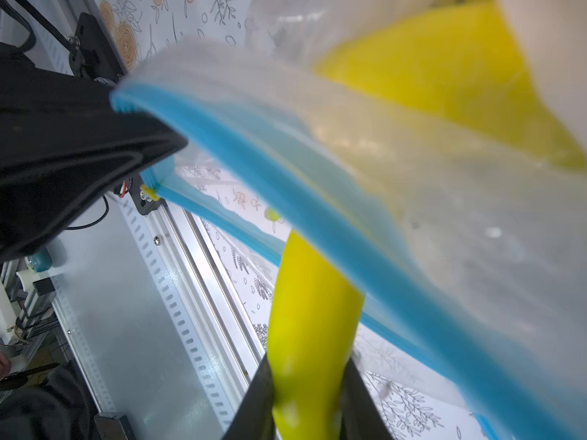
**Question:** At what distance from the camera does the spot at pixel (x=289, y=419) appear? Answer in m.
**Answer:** About 0.07 m

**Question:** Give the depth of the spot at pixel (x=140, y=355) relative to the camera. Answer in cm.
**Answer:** About 37 cm

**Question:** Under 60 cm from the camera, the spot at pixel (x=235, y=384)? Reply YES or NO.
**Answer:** YES

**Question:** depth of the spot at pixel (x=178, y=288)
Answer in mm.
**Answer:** About 288 mm

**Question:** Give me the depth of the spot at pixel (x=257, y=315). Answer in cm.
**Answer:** About 23 cm

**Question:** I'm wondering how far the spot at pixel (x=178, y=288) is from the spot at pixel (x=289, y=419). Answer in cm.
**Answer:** About 25 cm

